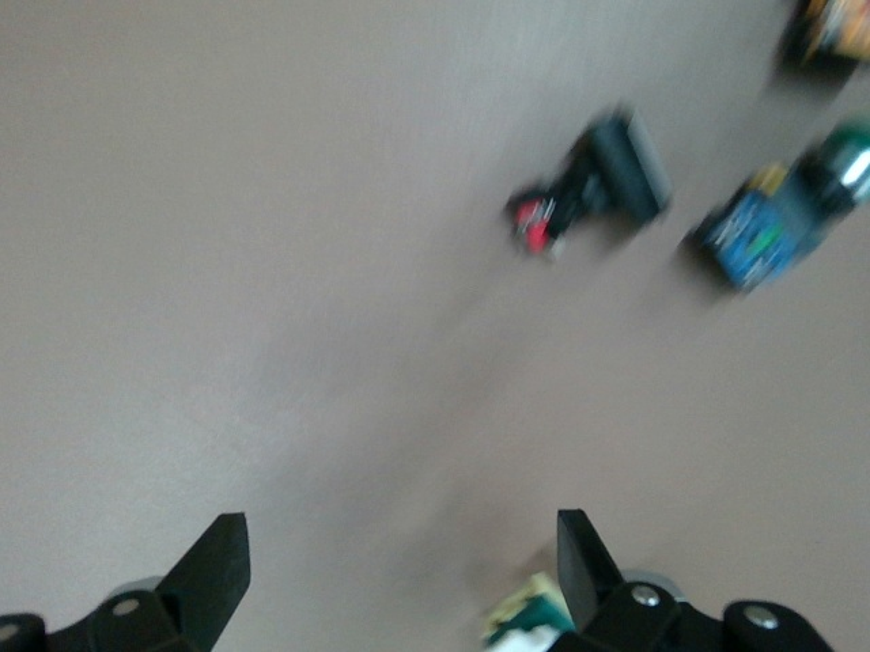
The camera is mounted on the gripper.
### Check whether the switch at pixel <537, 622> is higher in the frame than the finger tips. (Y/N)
N

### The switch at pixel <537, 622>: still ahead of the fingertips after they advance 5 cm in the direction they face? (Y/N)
Y

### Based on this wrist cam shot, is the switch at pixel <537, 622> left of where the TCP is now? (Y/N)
N

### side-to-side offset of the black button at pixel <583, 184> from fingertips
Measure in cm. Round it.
Right: 8 cm

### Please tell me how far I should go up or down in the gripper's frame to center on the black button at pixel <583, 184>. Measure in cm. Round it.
Up: 11 cm

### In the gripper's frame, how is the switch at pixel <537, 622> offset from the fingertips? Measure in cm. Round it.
Right: 6 cm, then down: 11 cm, then forward: 10 cm

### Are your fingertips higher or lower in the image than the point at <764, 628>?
Higher

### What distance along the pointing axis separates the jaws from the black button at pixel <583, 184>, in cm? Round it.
Approx. 8 cm

